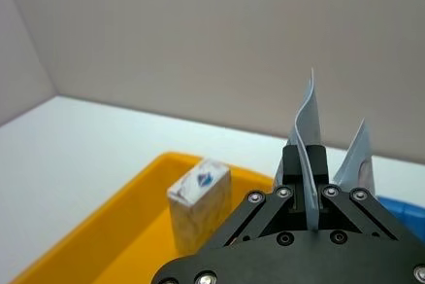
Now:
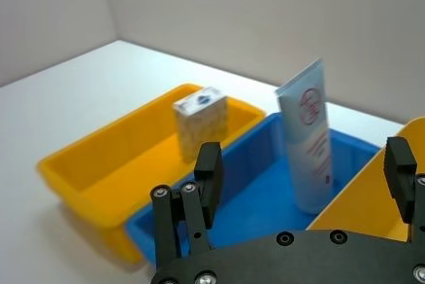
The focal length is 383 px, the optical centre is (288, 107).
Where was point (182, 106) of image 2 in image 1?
[181, 193]
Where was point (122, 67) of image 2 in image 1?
[70, 131]
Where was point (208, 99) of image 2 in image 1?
[209, 178]
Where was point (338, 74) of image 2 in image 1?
[341, 115]
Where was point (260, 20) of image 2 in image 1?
[242, 63]
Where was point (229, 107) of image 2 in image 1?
[233, 180]
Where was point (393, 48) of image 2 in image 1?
[411, 83]
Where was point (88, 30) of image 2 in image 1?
[19, 90]
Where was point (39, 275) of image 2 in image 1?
out of view
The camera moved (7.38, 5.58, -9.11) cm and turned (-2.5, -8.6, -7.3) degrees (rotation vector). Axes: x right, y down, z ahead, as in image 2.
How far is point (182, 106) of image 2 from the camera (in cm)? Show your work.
Same point in image 1: (181, 193)
Lens distortion: small
Corrected for the turn = (181, 193) rotated by (2.5, 8.6, 7.3) degrees = (233, 163)
Shift in y = 163 − 106 = 57 px
Pixels from centre = 163 − 107 = 56 px
Depth = (focal length × move down − pixels from centre × move ahead) / shift = (383 × 5.58 − 56 × (-9.11)) / 57 = (2137.14 − (-510.16)) / 57 = 2647.3 / 57 = 46.4 cm
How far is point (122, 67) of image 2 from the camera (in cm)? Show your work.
Same point in image 1: (70, 131)
Lens distortion: small
Corrected for the turn = (70, 131) rotated by (2.5, 8.6, 7.3) degrees = (140, 91)
Shift in y = 91 − 67 = 24 px
Pixels from centre = 91 − 107 = -16 px
Depth = (focal length × move down − pixels from centre × move ahead) / shift = (383 × 5.58 − (-16) × (-9.11)) / 24 = (2137.14 − 145.76) / 24 = 1991.38 / 24 = 83.0 cm
